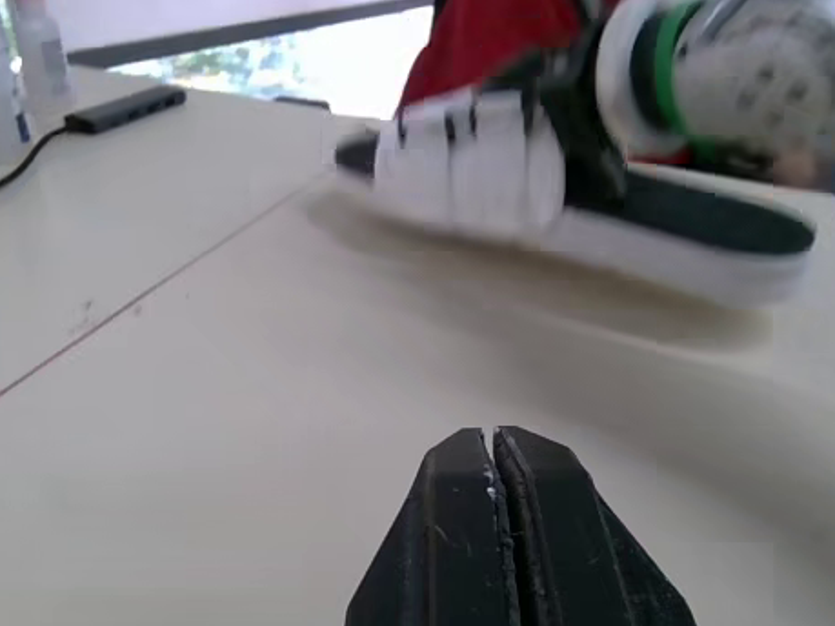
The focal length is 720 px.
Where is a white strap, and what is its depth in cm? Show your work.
Location: (462, 168)
Endpoints: (469, 90), (469, 233)
Size in the image = 233 - 90 = 143 px
True size ≈ 6.9 cm
Depth = focal length * true size / size in the image = 720 * 6.9 / 143 = 34.7 cm
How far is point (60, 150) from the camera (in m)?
0.48
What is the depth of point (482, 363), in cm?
30.2
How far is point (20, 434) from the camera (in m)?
0.25
